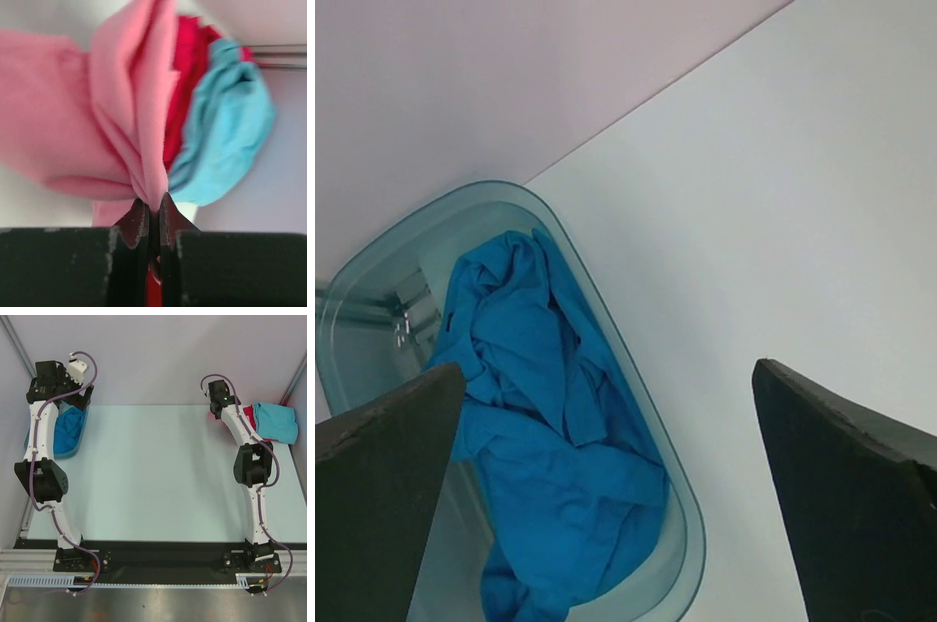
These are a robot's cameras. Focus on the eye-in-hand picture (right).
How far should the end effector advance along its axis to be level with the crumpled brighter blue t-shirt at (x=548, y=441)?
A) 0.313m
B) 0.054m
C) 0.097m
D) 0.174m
C) 0.097m

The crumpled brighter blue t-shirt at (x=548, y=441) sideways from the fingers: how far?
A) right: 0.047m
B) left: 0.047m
B) left: 0.047m

